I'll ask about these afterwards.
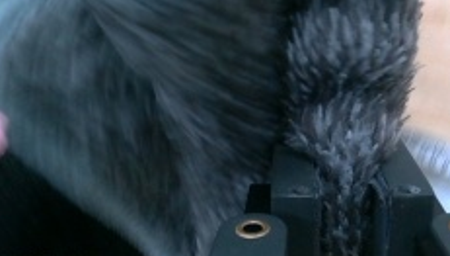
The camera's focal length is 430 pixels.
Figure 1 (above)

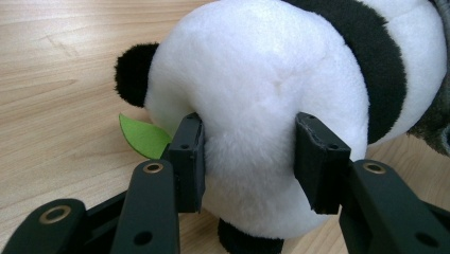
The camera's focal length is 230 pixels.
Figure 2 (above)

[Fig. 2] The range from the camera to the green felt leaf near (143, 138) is 15 cm.
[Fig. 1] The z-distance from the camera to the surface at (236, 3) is 8 cm.
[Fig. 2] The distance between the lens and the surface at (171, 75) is 10 cm.
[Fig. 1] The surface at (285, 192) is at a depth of 8 cm.
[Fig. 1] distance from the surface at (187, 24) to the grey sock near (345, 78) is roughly 3 cm
